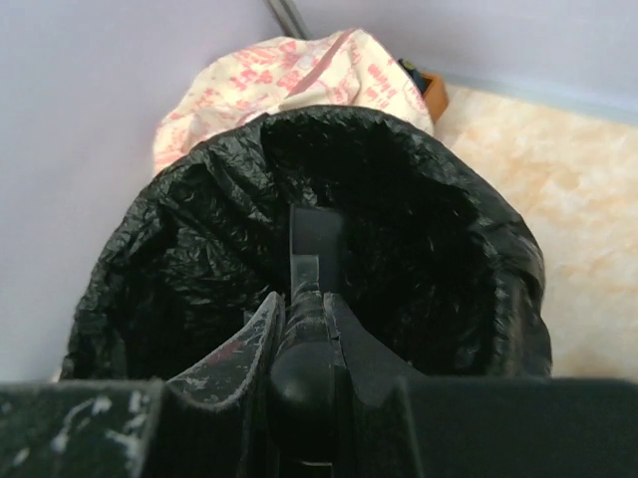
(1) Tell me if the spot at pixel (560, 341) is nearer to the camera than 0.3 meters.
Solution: No
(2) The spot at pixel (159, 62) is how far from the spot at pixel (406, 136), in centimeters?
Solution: 53.3 centimeters
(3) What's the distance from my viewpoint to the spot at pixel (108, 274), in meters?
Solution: 0.261 meters
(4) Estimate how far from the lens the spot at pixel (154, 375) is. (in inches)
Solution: 10.3 inches
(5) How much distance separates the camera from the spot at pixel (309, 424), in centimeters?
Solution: 8.1 centimeters
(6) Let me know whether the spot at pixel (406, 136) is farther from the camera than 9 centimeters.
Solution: Yes
